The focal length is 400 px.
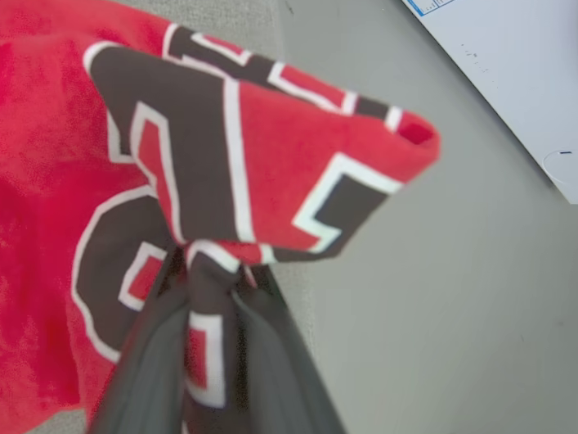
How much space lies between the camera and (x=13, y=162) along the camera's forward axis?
0.117 m

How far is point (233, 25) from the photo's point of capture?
7.69 inches

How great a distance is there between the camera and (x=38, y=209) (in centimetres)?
12.5

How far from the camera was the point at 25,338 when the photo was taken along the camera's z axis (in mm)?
123

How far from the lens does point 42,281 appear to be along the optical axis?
12.6 cm

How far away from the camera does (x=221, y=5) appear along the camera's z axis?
0.629ft

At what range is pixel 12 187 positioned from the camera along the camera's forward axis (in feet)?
0.395
